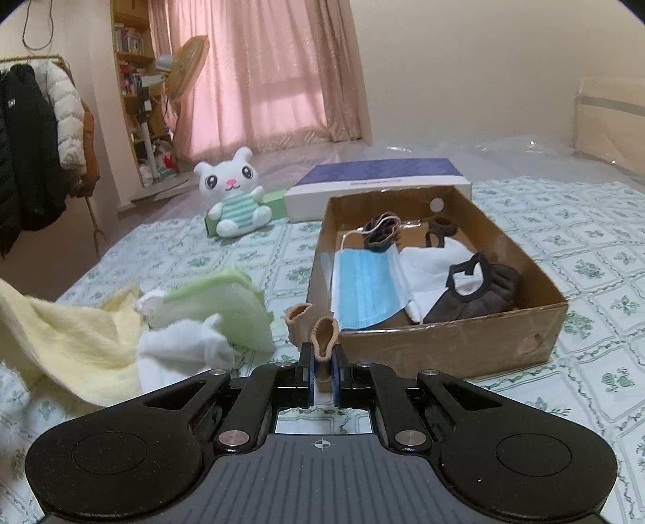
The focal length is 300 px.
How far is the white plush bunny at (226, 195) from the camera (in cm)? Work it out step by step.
Physical size ≈ 10.9 cm
Endpoints: (208, 202), (260, 185)
Size in the image = √((260 − 208)² + (202 − 185)²) = 55 px
Depth = focal length × physical size ÷ size in the image = 300 × 10.9 ÷ 55 = 59.5 cm
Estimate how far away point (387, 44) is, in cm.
103.4
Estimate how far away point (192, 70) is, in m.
1.323
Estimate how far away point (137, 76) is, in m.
1.574
